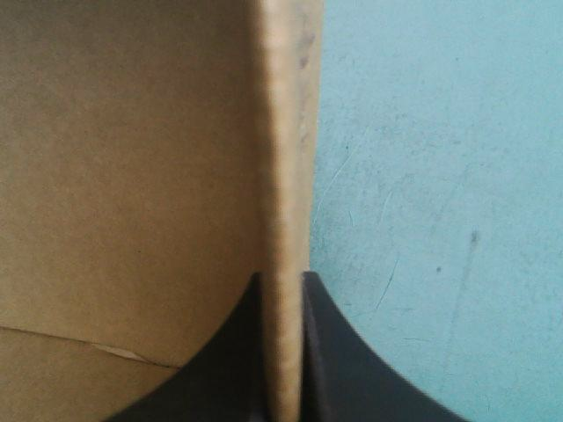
Tell me how far into the scene point (x=113, y=207) sits, measured from the camera.
=> about 6.8 inches
What's the range from the camera to point (x=551, y=177)?
=> about 13.6 inches
Is point (x=137, y=56) further back in the scene than point (x=41, y=345)?
=> no
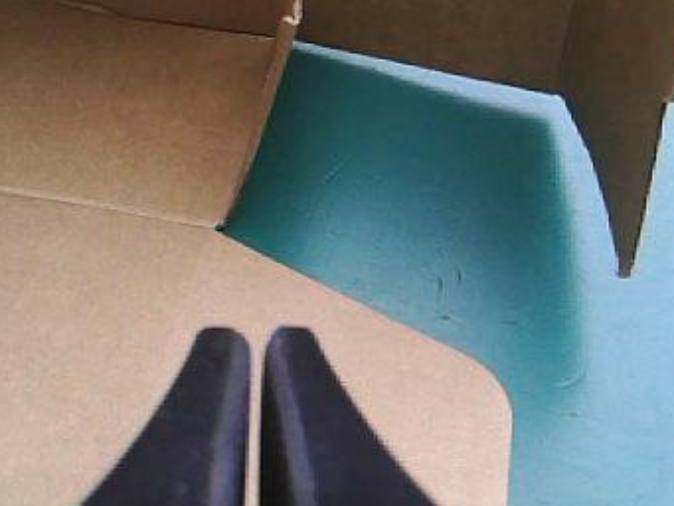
Tell me how far into the scene point (x=425, y=206) sits, measured from the camera.
=> about 12.8 inches
What's the range from the camera to point (x=220, y=261)?
=> about 12.0 inches
Is point (x=435, y=44) further back in the scene than point (x=228, y=451)?
=> yes
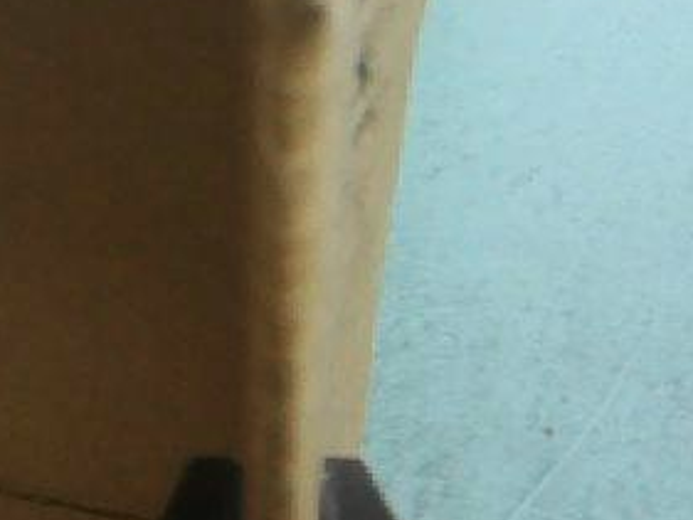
Tell me how far into the scene point (x=654, y=471) sits, measured from the camera.
=> about 10.6 inches
What's the range from the camera to point (x=403, y=469)?
=> about 10.3 inches
Is point (x=413, y=471) further back in the scene than point (x=679, y=25)?
=> no
